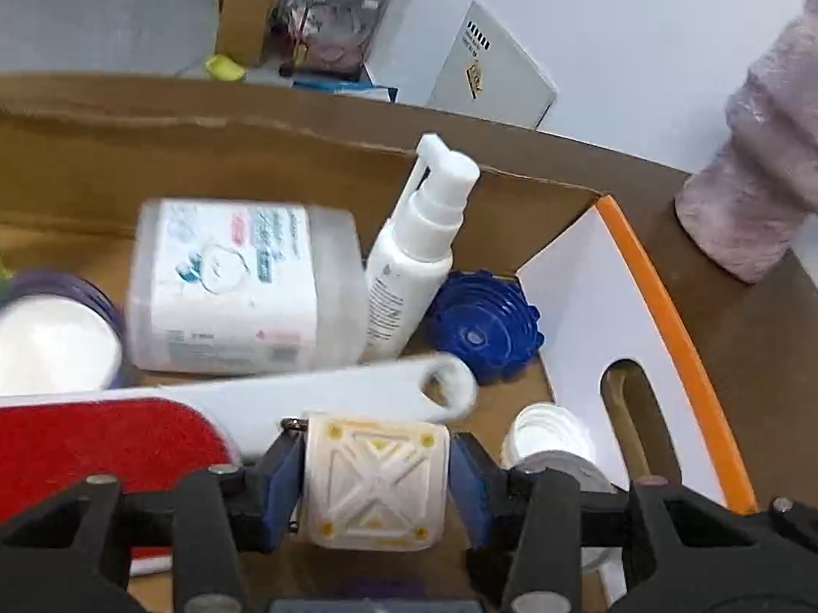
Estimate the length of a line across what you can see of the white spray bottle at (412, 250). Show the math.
Actual size: about 2.8 cm
Edges: (378, 235), (451, 268)
Apparent size = sqrt((451 - 378)^2 + (268 - 235)^2) = 80 px
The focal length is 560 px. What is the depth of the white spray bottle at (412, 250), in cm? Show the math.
Distance from the camera = focal length * actual size / apparent size = 560 * 2.8 / 80 = 19.6 cm
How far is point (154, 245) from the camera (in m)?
0.184
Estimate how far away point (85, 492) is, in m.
0.082
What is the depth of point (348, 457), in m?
0.137
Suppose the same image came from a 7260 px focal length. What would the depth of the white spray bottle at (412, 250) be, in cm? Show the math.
Distance from the camera = focal length * actual size / apparent size = 7260 * 2.8 / 80 = 254.1 cm
